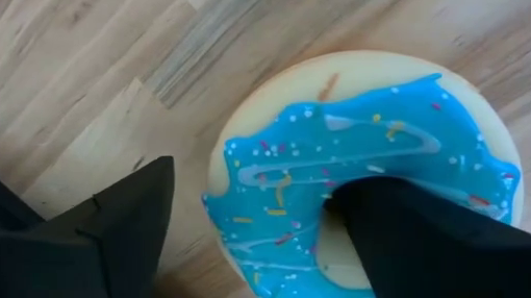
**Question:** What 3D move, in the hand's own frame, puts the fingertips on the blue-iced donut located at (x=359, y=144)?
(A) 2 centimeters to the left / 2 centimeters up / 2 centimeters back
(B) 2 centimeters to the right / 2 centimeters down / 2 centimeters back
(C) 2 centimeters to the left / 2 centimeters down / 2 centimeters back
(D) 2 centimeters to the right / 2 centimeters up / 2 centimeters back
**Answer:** (D) 2 centimeters to the right / 2 centimeters up / 2 centimeters back

